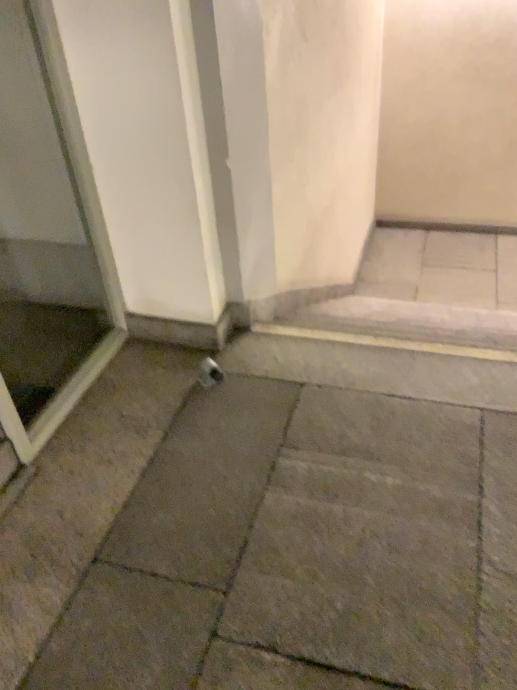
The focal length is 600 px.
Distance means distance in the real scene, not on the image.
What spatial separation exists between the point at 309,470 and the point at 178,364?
2.26 feet

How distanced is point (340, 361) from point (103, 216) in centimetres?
94

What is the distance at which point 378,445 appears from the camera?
1.77 m

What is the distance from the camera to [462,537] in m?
1.49

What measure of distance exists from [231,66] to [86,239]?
767 mm

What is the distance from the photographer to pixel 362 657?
1.28 metres

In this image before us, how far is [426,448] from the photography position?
1743 mm

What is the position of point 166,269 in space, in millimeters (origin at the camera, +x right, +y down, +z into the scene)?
(-312, -256, 2035)

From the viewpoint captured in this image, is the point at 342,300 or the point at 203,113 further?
the point at 342,300

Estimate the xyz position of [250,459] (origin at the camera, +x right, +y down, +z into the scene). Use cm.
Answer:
(-2, 34, 177)

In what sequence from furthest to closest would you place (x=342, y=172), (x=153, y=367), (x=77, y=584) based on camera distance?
(x=342, y=172)
(x=153, y=367)
(x=77, y=584)

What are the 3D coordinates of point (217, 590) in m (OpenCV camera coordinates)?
(-0.10, 0.58, 1.43)

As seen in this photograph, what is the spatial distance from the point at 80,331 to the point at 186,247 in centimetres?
69

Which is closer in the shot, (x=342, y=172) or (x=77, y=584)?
(x=77, y=584)

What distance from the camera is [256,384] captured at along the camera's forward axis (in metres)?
2.04

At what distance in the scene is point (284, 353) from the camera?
7.06ft

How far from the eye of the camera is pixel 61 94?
1.76 m

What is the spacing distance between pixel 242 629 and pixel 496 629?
553 mm

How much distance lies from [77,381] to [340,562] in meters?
1.11

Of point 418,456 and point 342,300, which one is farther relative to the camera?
point 342,300

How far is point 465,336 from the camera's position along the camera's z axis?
258cm

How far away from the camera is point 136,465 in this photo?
1.78m

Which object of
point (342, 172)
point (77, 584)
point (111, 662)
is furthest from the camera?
point (342, 172)
